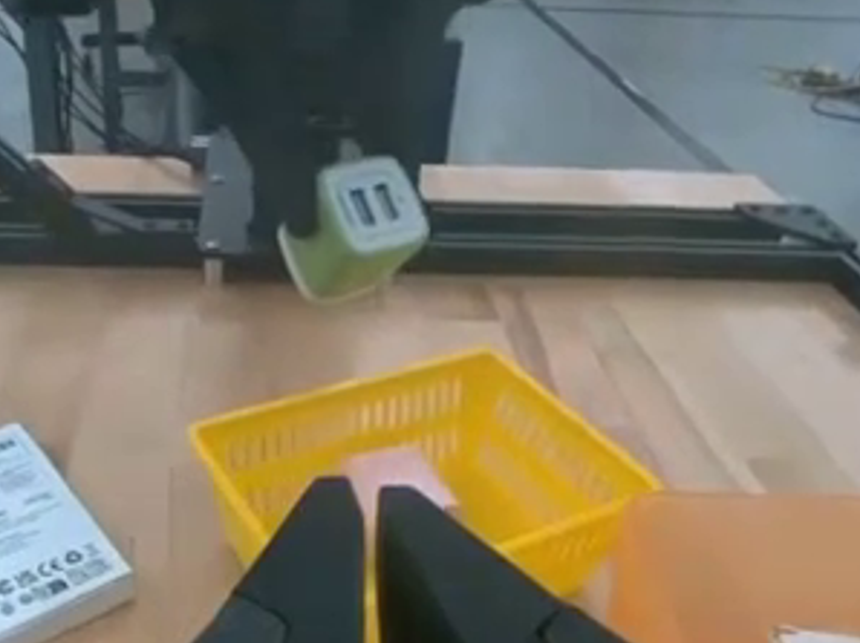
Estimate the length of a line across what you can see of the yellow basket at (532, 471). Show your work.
Actual span ≈ 18.0 cm
Edge pixels: (190, 439), (656, 485)
Span in the image = sqrt((656 - 190)^2 + (485 - 439)^2) = 468 px
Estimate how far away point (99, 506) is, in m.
0.42
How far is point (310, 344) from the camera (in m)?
0.54
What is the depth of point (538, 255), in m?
0.62
